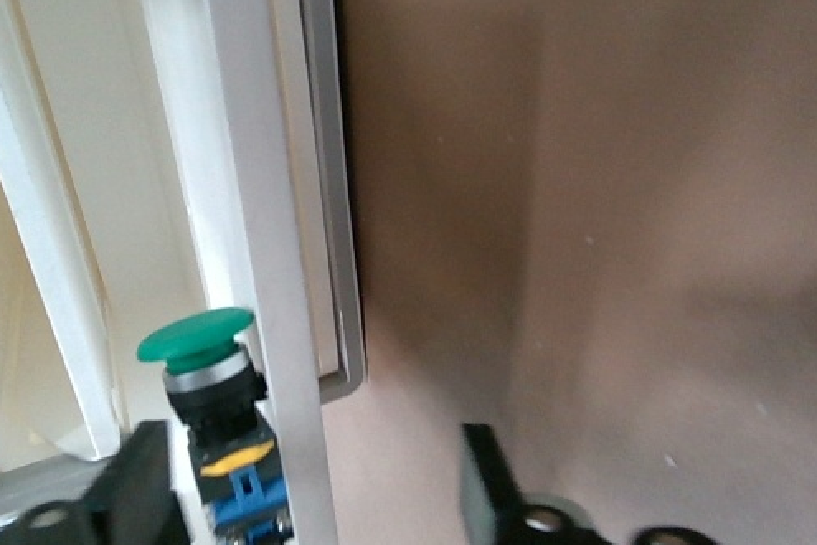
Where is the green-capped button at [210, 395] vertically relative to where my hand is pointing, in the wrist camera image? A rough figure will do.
Up by 4 millimeters
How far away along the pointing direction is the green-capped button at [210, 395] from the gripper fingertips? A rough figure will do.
45 millimeters
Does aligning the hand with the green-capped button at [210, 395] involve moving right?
Nope
